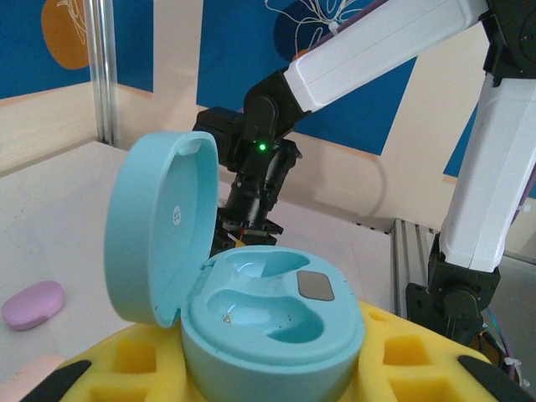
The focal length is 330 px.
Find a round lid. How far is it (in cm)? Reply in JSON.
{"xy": [179, 225], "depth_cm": 9.5}
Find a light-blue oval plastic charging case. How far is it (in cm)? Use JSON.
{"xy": [270, 316], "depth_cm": 7.8}
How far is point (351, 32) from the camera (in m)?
0.309
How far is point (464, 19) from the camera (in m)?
0.271
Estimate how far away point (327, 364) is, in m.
0.063
